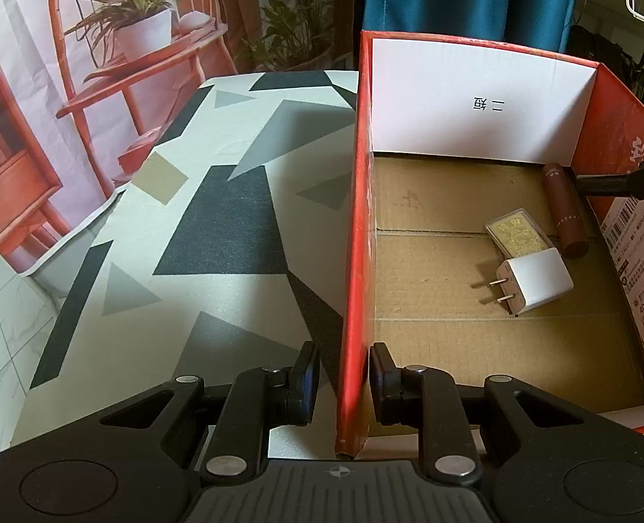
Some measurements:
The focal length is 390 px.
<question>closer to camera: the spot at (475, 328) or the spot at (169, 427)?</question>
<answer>spot at (169, 427)</answer>
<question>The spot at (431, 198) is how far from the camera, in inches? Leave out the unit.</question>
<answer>12.8</answer>
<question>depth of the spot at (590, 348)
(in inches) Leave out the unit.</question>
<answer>8.9</answer>
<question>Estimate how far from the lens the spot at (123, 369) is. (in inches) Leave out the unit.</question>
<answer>10.0</answer>
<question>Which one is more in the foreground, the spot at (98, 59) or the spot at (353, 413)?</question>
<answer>spot at (353, 413)</answer>
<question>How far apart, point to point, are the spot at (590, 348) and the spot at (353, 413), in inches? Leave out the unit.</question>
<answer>8.6</answer>
